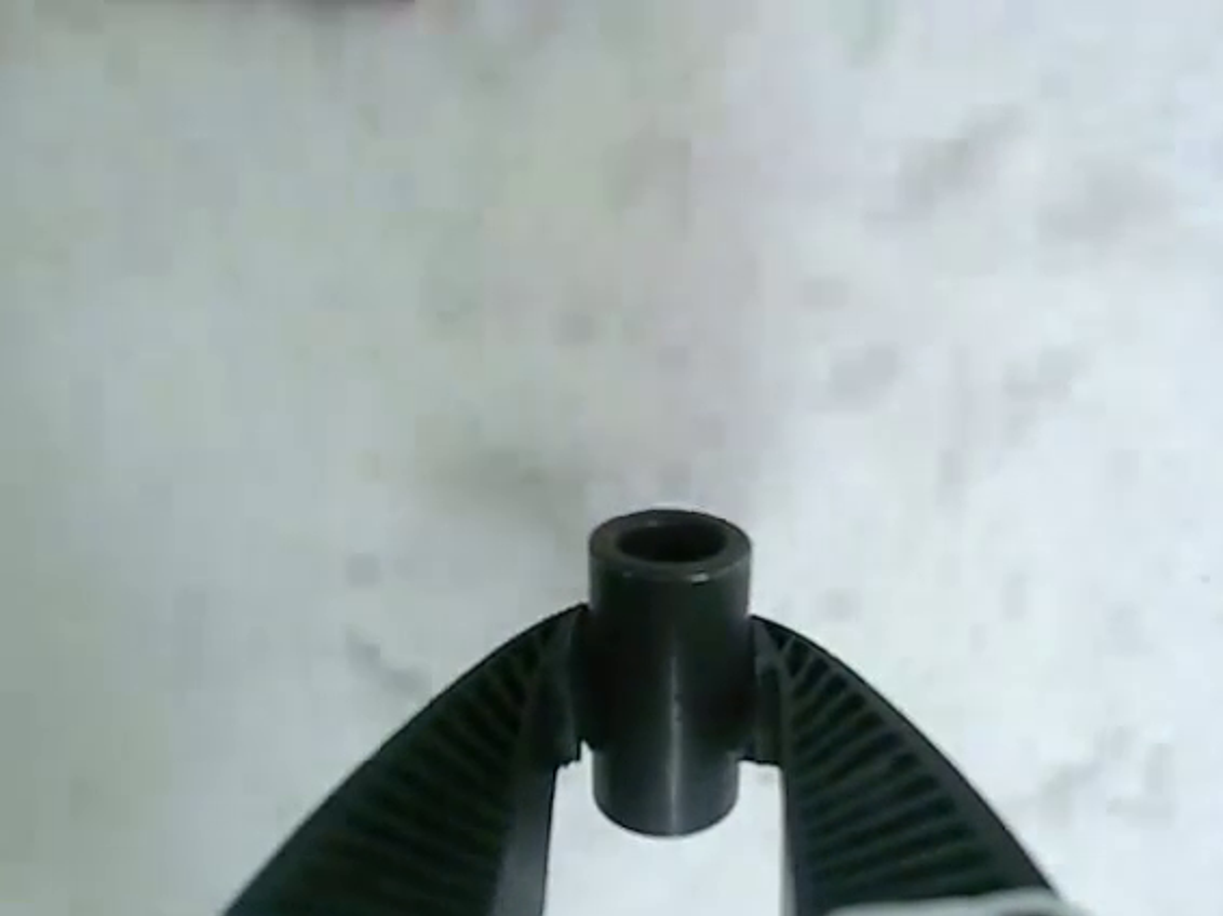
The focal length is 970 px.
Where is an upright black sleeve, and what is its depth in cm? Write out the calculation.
Location: (673, 692)
Edges: (659, 835), (670, 511)
Size in pixels = √((670 - 659)² + (835 - 511)²) = 324 px
Physical size ≈ 4.3 cm
Distance = focal length · physical size / size in pixels = 970 · 4.3 / 324 = 12.9 cm
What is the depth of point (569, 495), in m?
0.161
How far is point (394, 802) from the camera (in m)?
0.097
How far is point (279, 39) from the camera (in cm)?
13.8
